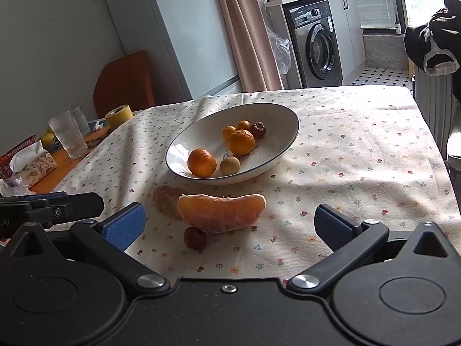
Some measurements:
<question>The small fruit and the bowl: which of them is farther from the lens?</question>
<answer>bowl</answer>
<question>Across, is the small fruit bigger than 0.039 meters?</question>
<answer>No.</answer>
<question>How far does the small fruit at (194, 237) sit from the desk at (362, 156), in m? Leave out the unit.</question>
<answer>0.231</answer>
